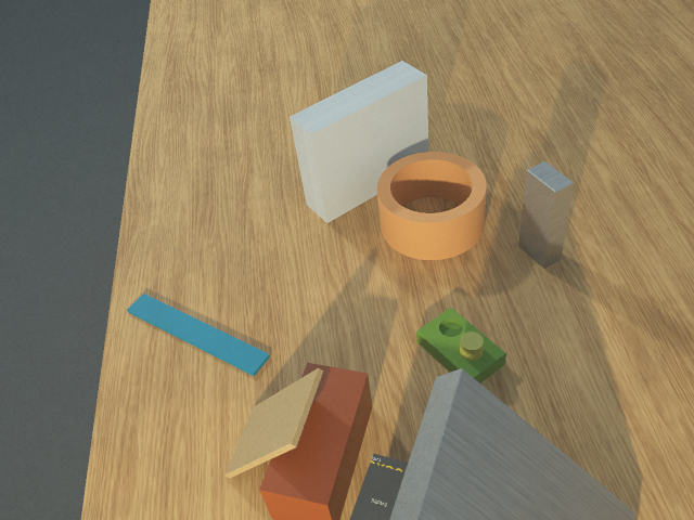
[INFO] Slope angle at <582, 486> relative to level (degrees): 45°
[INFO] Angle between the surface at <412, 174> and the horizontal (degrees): 90°
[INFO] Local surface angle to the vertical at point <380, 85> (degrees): 90°
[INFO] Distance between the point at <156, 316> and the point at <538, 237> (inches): 13.7 inches
